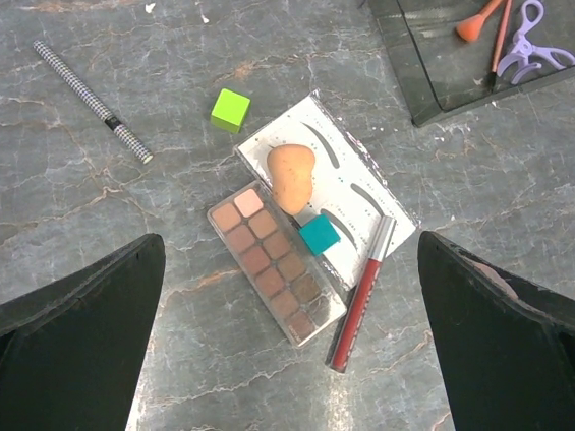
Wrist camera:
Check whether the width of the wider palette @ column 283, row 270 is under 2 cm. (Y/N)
N.
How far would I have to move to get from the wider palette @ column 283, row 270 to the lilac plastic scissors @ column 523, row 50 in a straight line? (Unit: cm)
Somewhere around 31.3 cm.
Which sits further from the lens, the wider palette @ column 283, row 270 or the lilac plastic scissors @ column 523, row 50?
The lilac plastic scissors is farther.
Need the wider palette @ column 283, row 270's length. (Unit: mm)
Roughly 129 mm at its longest.
